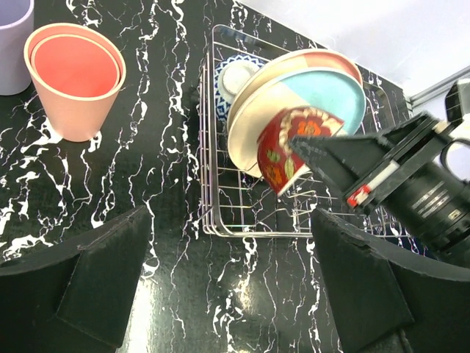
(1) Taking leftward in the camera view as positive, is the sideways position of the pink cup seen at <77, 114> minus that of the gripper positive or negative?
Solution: positive
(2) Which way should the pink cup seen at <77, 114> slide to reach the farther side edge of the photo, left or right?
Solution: right
